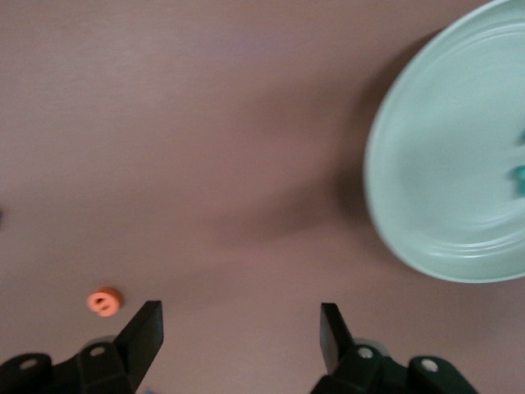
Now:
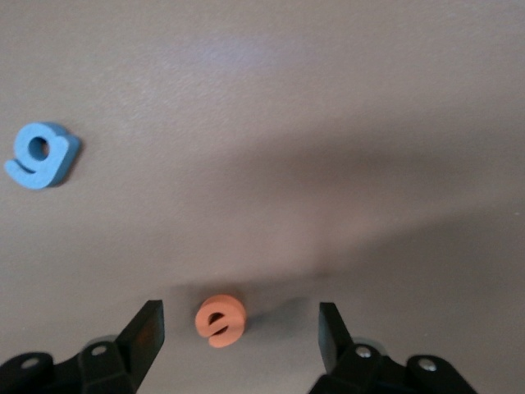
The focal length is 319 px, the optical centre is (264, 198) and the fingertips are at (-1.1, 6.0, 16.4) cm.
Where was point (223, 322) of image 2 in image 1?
[105, 303]
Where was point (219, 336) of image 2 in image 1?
[104, 310]
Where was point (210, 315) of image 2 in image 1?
[96, 299]
